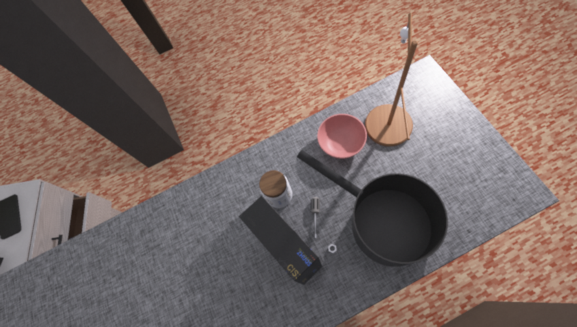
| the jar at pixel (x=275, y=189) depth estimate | 0.795 m |
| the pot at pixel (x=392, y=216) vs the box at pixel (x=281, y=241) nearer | the box |
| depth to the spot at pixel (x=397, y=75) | 0.993 m |
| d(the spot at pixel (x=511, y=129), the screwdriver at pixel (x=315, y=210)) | 1.521 m |
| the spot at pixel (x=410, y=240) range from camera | 0.813 m |
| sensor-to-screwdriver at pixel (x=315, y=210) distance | 0.851 m |
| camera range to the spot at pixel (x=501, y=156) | 0.865 m |
